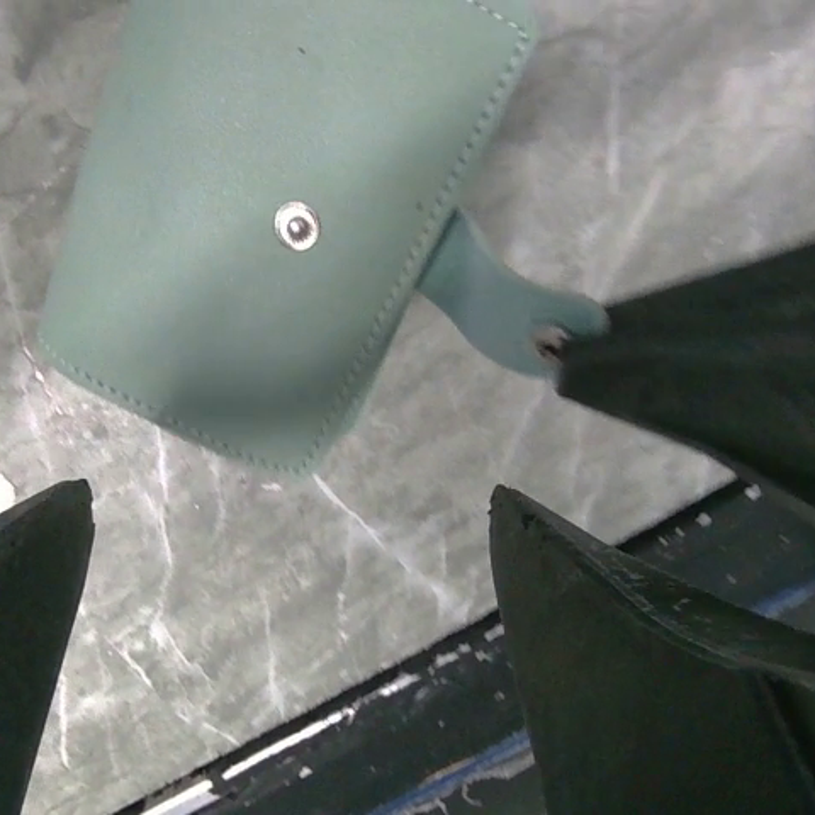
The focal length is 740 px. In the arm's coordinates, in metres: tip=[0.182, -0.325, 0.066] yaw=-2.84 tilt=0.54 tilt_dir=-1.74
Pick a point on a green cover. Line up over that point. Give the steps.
Green cover: at (282, 101)
Going straight down, the gripper lands at: (275, 467)
Gap right in the image: about 0.002 m
Gap up in the image: about 0.075 m
Image right, in the arm's axes = (cos(yaw), sin(yaw)) = (cos(-2.84), sin(-2.84)) = (-0.955, -0.297)
Image up, in the arm's axes = (-sin(yaw), cos(yaw)) = (0.297, -0.955)
Move = gap right * image right + gap up * image up = 0.002 * (-0.955, -0.297) + 0.075 * (0.297, -0.955) = (0.020, -0.072) m
Target = tip + move = (0.182, -0.325) + (0.020, -0.072) = (0.202, -0.397) m
Length of the move = sqrt(0.020^2 + (-0.072)^2) = 0.075 m
Lined up already (within 0.02 m)? 0.075 >= 0.02, so no
